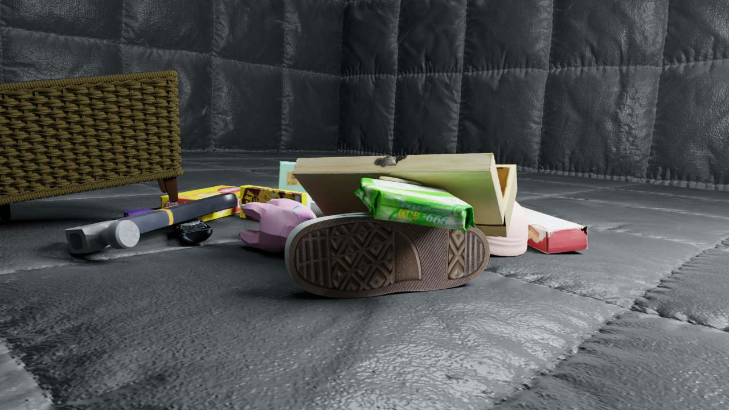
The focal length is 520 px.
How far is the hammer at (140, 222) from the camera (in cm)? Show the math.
Opposite edges: (67, 244), (236, 205)
Actual size parallel to the image plane: about 25.8 cm
Size in the image = sqrt((236 - 67)^2 + (244 - 205)^2) = 173 px
Depth = focal length * actual size / size in the image = 520 * 25.8 / 173 = 77.5 cm
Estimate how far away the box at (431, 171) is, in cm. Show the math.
Opposite edges: (294, 176), (516, 176)
Actual size parallel to the image plane: about 30.4 cm
Size in the image = 516 - 294 = 222 px
Depth = focal length * actual size / size in the image = 520 * 30.4 / 222 = 71.2 cm
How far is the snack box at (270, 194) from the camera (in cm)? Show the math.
Opposite edges: (239, 201), (308, 201)
Actual size parallel to the image plane: about 12.5 cm
Size in the image = 308 - 239 = 69 px
Depth = focal length * actual size / size in the image = 520 * 12.5 / 69 = 94.2 cm
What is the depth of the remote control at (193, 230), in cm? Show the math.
Opposite edges: (176, 237), (212, 228)
Actual size parallel to the image plane: about 5.6 cm
Size in the image = sqrt((212 - 176)^2 + (237 - 228)^2) = 37 px
Depth = focal length * actual size / size in the image = 520 * 5.6 / 37 = 78.7 cm
